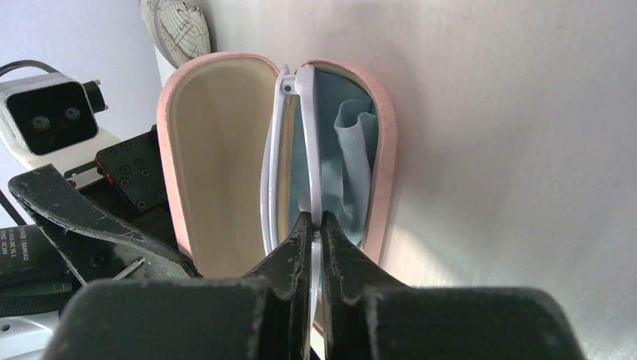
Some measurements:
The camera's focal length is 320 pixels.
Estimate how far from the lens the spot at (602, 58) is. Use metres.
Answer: approximately 0.072 metres
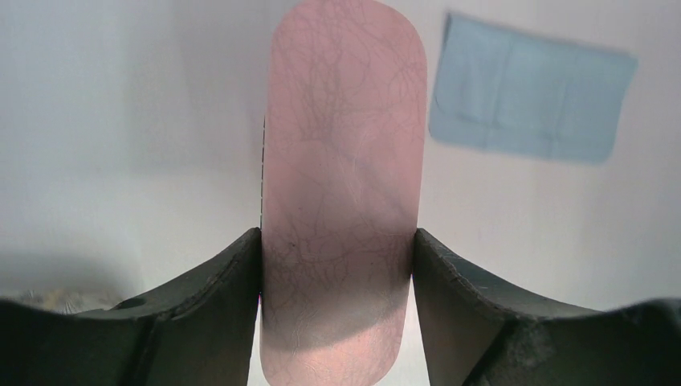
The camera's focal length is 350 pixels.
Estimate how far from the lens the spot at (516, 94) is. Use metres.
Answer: approximately 0.226 metres
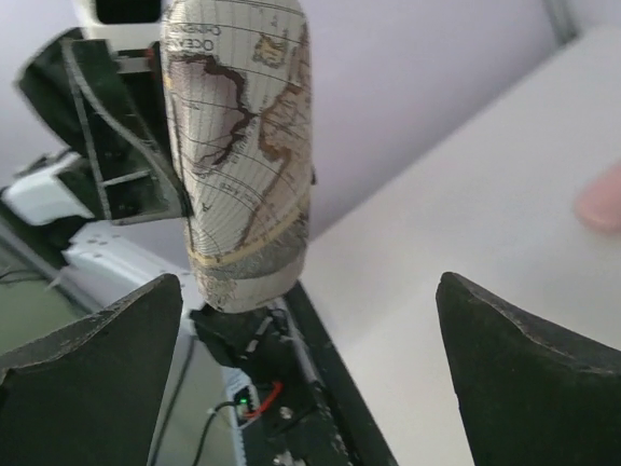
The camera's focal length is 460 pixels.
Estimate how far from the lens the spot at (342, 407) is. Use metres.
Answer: approximately 0.524 metres
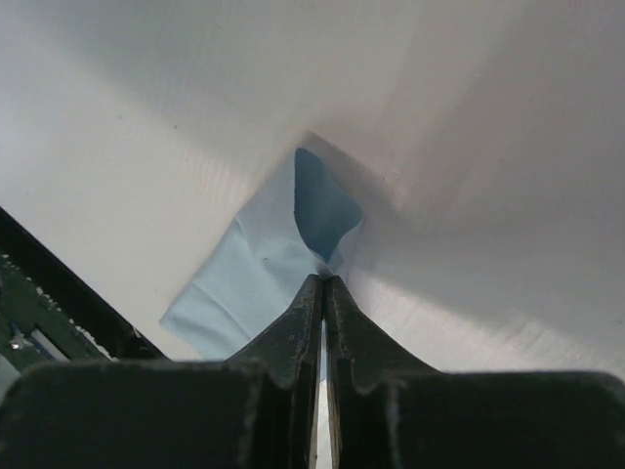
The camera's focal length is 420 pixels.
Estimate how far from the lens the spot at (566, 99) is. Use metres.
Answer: approximately 0.107 metres
